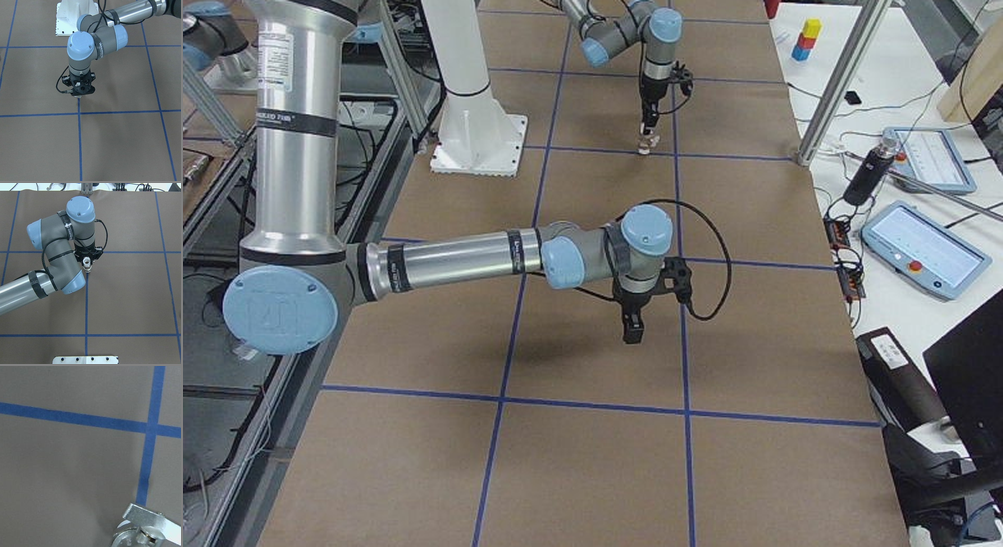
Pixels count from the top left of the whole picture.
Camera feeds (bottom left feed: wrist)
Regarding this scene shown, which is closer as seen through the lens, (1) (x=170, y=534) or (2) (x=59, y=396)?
(1) (x=170, y=534)

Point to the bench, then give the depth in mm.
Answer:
(32,487), 236 mm

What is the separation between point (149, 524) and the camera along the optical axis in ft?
0.577

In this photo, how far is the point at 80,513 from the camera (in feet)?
0.767

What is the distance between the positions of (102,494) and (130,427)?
6.7 centimetres

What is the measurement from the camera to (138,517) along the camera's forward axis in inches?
7.04

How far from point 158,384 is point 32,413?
0.117m

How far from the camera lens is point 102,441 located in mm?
225

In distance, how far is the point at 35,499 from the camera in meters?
0.237

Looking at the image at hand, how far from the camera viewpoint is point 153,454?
222mm

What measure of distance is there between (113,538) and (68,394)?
13.3 cm

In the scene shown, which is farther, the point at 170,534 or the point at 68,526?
the point at 68,526

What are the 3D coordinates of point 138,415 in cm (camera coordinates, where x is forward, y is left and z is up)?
(22.0, -4.4, 3.7)

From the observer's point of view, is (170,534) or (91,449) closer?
(170,534)

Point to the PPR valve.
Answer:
[142,545]

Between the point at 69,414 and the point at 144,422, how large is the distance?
0.225 ft

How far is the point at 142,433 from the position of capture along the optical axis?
0.725 feet

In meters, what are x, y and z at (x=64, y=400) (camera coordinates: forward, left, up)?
(0.225, 0.023, 0.050)

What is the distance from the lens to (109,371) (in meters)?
0.219
